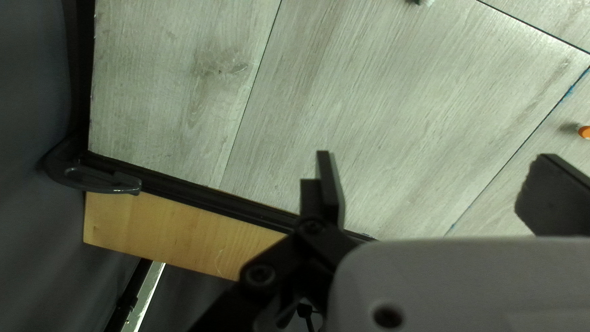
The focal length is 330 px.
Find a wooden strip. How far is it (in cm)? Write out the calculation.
Location: (179, 47)
Opposite edges: (92, 85), (249, 93)
Span in the image = sqrt((249 - 92)^2 + (93 - 85)^2) = 157 px
Actual span ≈ 16.2 cm
Depth = focal length * actual span / span in the image = 330 * 16.2 / 157 = 34.1 cm
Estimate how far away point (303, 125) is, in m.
0.368
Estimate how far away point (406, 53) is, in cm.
32.7
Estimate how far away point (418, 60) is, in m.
0.330
